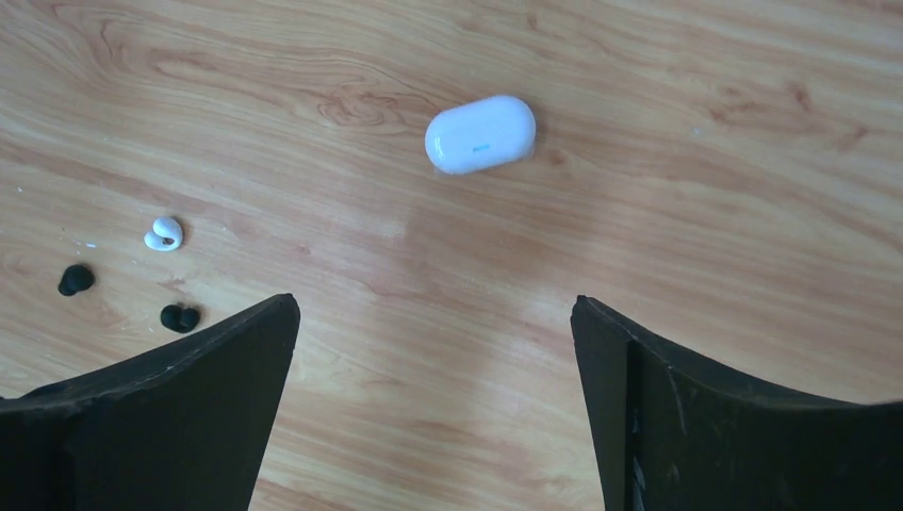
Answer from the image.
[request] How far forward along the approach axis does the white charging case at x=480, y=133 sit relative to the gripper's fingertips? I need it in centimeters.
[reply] Roughly 14.6 cm ahead of the tips.
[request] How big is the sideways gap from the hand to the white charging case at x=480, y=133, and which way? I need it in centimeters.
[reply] It's 2.5 cm to the right.
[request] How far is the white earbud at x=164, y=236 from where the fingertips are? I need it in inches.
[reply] I'd put it at 10.8 in.
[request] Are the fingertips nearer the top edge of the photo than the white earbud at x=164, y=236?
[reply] No.
